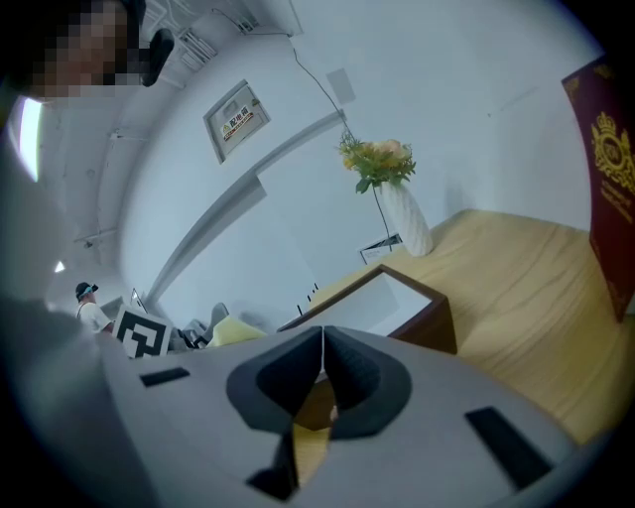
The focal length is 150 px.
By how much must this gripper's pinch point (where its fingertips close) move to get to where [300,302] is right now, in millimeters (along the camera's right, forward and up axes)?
(-176, 1063, -349)

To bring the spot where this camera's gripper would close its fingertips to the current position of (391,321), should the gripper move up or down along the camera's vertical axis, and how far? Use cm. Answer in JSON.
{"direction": "down", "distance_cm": 5.9}

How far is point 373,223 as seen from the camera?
0.860 m

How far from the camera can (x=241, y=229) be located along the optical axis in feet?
3.563

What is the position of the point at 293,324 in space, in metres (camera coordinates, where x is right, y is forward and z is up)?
(-0.046, 0.219, -0.114)

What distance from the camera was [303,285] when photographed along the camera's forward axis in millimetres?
1122

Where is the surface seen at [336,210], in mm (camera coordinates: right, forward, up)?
(84, 871, 249)

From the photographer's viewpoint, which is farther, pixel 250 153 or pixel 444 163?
pixel 250 153

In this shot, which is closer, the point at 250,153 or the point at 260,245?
the point at 250,153

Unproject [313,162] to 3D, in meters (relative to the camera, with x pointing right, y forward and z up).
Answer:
(-0.058, 0.809, 0.538)

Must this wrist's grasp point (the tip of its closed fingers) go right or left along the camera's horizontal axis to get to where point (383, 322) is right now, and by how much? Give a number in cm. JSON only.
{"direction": "right", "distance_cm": 10.7}

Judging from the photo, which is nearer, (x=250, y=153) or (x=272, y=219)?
(x=250, y=153)

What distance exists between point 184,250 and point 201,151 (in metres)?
1.028

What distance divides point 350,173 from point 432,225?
1.729ft

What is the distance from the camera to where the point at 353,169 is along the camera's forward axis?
313 mm

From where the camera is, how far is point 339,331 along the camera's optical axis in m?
0.091

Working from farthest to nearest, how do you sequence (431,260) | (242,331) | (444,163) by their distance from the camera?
(444,163) > (431,260) > (242,331)

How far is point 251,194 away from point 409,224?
1064 millimetres

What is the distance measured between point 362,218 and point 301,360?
867 mm

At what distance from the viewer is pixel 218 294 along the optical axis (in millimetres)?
1309

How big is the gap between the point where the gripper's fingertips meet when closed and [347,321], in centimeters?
13.8

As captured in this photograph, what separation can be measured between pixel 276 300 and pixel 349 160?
118.1cm

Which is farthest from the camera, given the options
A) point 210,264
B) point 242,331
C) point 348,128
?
point 210,264

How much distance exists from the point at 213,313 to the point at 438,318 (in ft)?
5.280

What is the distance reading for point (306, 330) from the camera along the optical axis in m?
0.095

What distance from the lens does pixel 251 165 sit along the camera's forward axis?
80.8cm

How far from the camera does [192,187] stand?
908 millimetres
